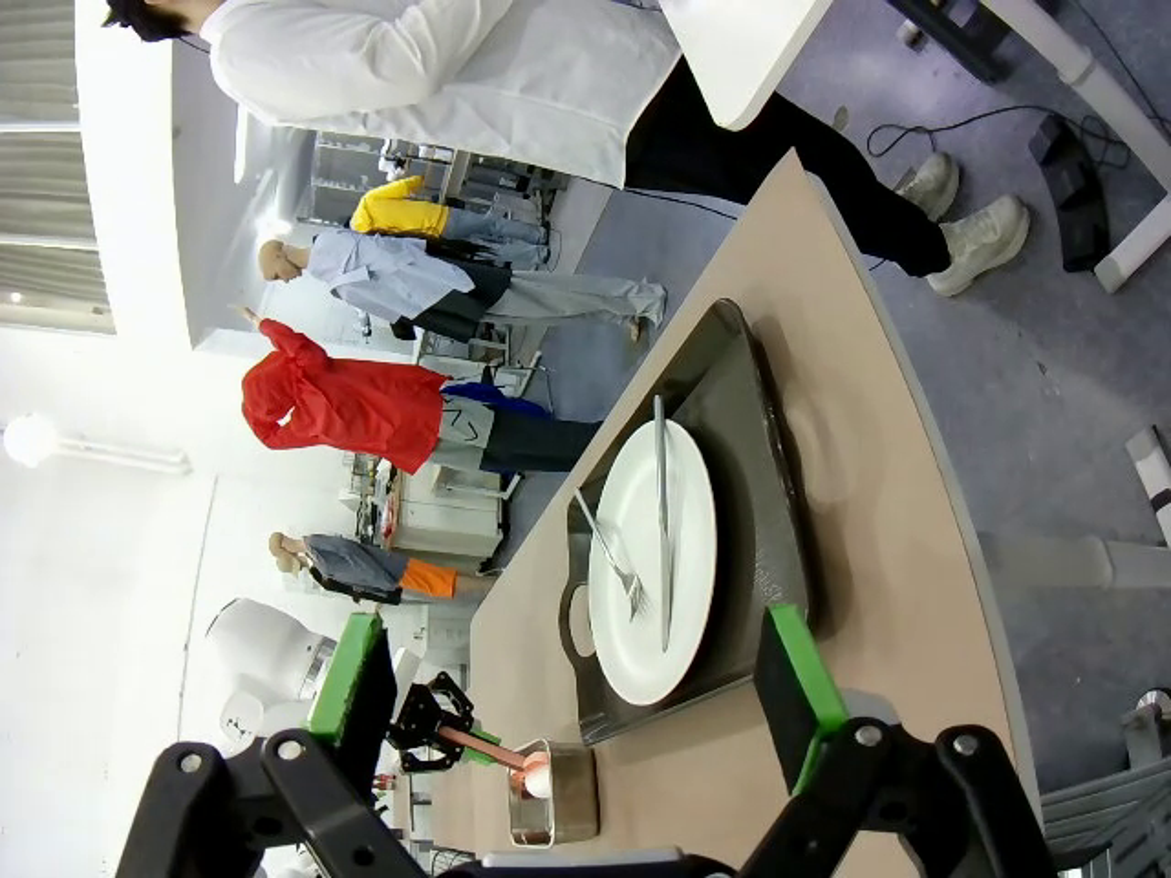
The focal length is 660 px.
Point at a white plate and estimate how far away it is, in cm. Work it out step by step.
Position in the image: (641, 672)
Edge pixels: (653, 423), (653, 703)
Size in pixels = 703 − 423 = 280 px
Physical size ≈ 25.4 cm
Distance from the camera = focal length × physical size ÷ size in pixels = 660 × 25.4 ÷ 280 = 59.9 cm
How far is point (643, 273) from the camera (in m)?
2.924
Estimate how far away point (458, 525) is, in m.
4.664
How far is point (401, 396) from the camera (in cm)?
259.9
